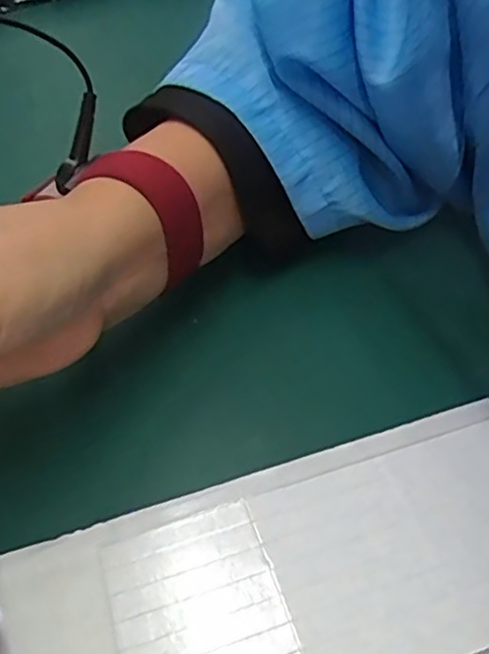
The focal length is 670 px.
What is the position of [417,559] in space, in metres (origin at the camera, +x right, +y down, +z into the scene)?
(0.053, 0.071, 0.210)

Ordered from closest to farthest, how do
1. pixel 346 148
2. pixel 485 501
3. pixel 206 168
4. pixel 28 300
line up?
pixel 28 300
pixel 485 501
pixel 206 168
pixel 346 148

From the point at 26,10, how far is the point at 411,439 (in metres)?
0.429

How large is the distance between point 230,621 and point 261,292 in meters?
0.136

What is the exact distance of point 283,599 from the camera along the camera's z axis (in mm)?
204

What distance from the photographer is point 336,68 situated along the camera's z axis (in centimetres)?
25.7

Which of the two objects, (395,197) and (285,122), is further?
(395,197)

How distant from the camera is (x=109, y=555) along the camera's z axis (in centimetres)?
21.3

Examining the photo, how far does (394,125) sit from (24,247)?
161mm

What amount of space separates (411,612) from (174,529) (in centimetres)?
7.5

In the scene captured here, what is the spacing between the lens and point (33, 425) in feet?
0.833

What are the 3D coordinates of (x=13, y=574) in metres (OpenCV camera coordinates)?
(-0.072, 0.077, 0.210)

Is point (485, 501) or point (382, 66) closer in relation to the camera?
point (485, 501)

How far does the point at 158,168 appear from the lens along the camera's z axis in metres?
0.242

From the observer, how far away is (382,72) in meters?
0.251

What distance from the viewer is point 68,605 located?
0.204 m

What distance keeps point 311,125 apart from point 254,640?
19.1cm

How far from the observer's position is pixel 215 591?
207mm

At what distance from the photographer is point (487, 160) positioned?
26.9cm

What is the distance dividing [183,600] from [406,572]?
68 mm

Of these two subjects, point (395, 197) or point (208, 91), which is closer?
point (208, 91)

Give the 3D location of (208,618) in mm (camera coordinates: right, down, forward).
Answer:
(-11, 86, 202)

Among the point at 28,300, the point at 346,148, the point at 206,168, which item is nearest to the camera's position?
the point at 28,300
